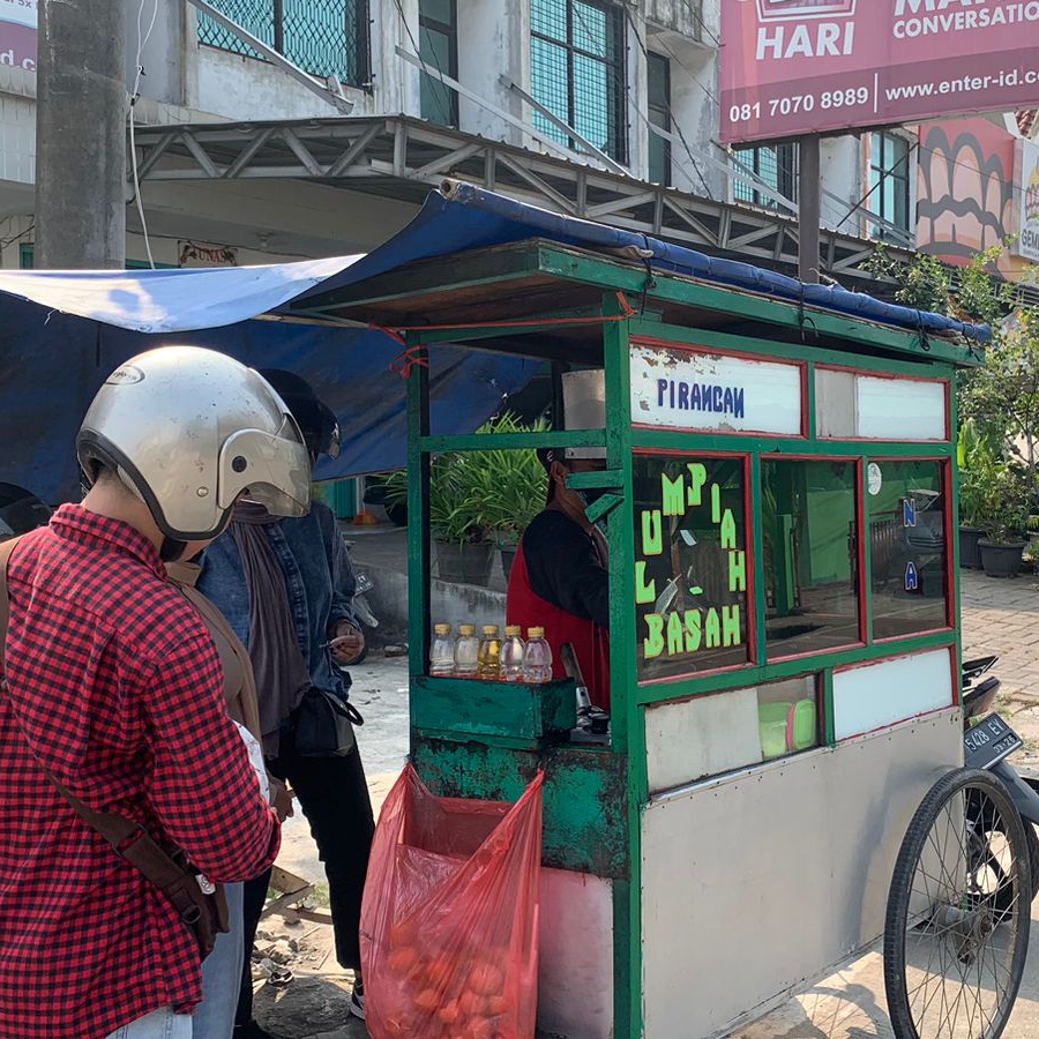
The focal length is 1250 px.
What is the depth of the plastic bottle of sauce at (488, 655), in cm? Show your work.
Edges: (490, 624), (489, 679)
Physical span ~ 13.7 cm
Apparent span = sqrt((490 - 489)**2 + (679 - 624)**2) = 55 px
Distance from the camera = focal length * physical span / apparent span = 1250 * 13.7 / 55 = 311.4 cm
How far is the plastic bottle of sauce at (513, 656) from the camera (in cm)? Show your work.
Edges: (515, 625), (510, 681)
Physical span ~ 13.8 cm
Apparent span = sqrt((515 - 510)**2 + (681 - 625)**2) = 56 px
Distance from the camera = focal length * physical span / apparent span = 1250 * 13.8 / 56 = 308.0 cm
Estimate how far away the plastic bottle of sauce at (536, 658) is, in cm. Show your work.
Edges: (538, 626), (538, 683)
Physical span ~ 14.0 cm
Apparent span = 683 - 626 = 57 px
Distance from the camera = focal length * physical span / apparent span = 1250 * 14.0 / 57 = 307.0 cm
